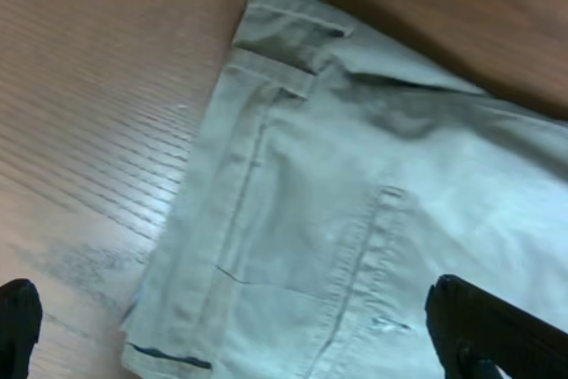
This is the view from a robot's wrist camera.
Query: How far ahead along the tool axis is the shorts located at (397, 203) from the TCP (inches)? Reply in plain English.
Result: 4.6 inches in the pointing direction.
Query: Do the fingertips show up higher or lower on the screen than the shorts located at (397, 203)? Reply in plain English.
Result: In the 2D image, the fingertips appear lower than the shorts located at (397, 203).
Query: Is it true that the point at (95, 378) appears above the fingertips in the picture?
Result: No.
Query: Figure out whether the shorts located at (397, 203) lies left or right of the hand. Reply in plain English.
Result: From what I can see, right.
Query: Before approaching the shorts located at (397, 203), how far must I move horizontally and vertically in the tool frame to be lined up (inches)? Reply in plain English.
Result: Go 3.5 inches to the right and 2.0 inches down.
